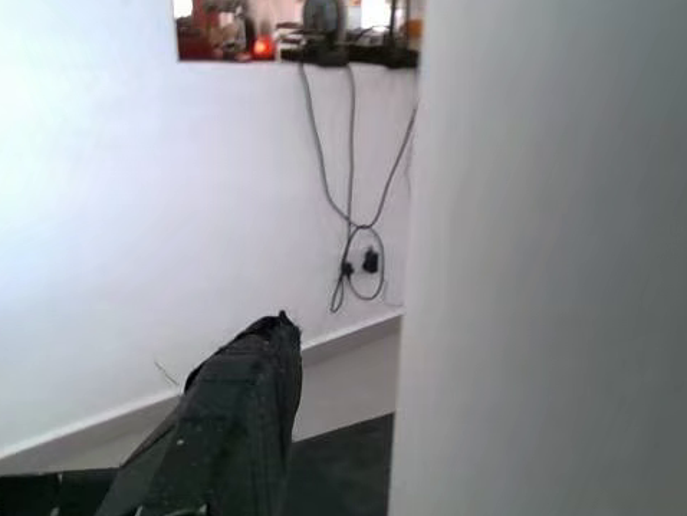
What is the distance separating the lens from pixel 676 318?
4.3 centimetres

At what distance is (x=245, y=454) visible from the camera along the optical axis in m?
0.071

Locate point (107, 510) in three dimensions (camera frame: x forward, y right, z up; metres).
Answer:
(0.066, -0.026, -0.028)

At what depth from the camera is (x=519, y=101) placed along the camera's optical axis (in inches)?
1.68

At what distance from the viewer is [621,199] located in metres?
0.041

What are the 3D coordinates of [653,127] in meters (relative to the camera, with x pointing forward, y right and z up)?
(0.039, 0.021, 0.009)

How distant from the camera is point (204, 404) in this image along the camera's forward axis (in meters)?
0.076

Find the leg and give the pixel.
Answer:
(614, 298)

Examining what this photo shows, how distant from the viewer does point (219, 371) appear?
0.084m

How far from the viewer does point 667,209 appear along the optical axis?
0.040m

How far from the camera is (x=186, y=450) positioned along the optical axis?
68 millimetres
